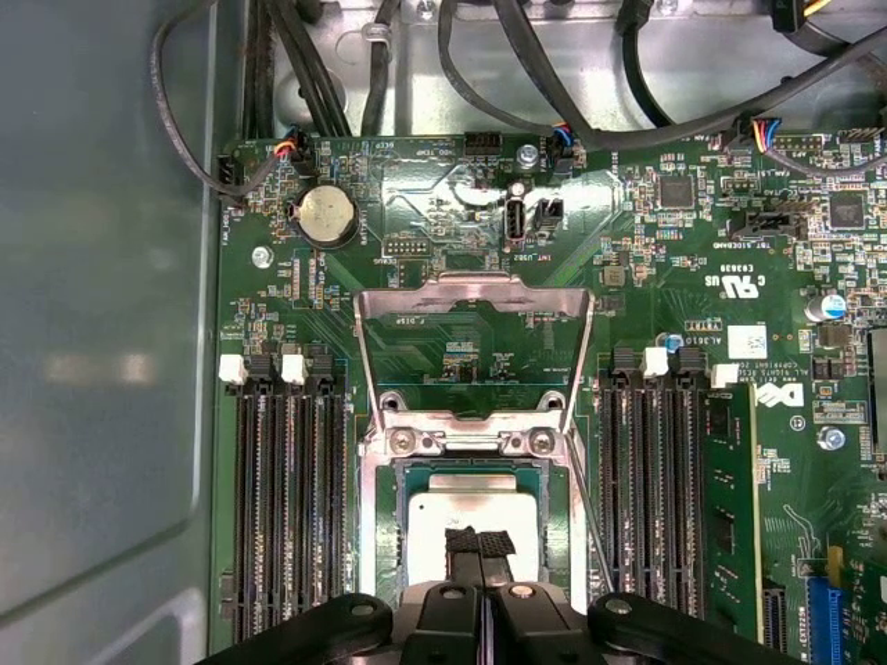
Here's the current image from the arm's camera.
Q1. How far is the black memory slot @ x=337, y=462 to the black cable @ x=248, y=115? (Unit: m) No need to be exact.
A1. 0.14

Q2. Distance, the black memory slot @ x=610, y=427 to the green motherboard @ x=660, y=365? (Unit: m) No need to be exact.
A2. 0.03

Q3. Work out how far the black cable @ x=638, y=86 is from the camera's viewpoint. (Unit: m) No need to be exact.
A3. 0.20

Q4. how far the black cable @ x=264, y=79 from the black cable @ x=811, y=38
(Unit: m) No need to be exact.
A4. 0.19

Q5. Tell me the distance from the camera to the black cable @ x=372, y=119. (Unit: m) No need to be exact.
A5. 0.21

